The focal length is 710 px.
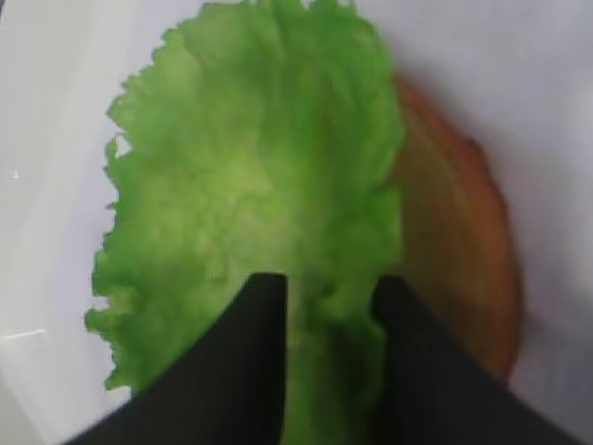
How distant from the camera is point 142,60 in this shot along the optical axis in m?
0.198

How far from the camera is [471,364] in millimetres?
90

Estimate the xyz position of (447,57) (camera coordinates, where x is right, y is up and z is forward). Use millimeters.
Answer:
(30, 33, 137)

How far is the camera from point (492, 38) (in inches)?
5.13

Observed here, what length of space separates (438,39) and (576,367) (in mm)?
66

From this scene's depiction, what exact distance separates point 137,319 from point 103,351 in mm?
79

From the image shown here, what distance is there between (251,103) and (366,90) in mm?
24

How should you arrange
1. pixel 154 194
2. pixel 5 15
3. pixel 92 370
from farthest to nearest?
pixel 92 370 → pixel 5 15 → pixel 154 194

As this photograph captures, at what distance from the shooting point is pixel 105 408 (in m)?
0.220

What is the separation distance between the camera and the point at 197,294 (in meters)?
0.137

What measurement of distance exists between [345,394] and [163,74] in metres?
0.075

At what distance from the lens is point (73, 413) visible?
231 mm

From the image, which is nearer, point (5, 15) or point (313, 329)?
point (313, 329)

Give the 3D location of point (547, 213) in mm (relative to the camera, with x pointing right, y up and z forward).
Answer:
(45, 2, 126)

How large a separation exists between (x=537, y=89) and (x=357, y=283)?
5.0 cm

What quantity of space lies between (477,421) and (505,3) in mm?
84

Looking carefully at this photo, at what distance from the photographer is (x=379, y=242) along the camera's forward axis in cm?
11.3

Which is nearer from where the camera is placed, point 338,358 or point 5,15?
point 338,358

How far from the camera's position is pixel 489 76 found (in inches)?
5.17

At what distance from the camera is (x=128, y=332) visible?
14.7cm

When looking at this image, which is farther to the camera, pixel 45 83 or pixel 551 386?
pixel 45 83

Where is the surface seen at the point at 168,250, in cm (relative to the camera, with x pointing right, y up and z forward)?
(-2.5, -0.5, 14.2)

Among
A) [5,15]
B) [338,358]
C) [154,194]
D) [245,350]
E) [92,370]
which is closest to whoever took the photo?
[245,350]
